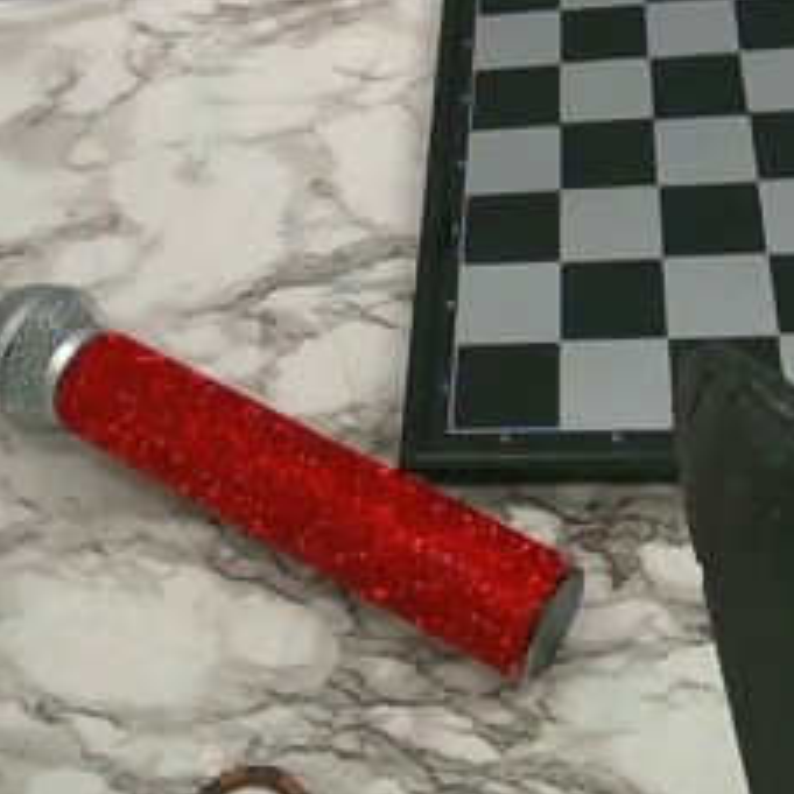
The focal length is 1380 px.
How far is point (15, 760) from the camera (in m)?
0.415
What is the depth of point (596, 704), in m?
0.396
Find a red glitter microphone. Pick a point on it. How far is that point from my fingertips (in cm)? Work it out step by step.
Where the fingertips would meet: at (283, 378), depth ≈ 14.9 cm
Red glitter microphone: at (484, 589), depth ≈ 38.9 cm
Forward = object depth - fingertip depth = 38.9 - 14.9 = 24.0 cm
Right of the fingertips ≈ 4.7 cm
Down from the fingertips ≈ 9.0 cm
Distance = √(forward² + right² + down²) = √(24.0² + 4.7² + 9.0²) = 26.1 cm
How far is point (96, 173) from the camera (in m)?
0.597
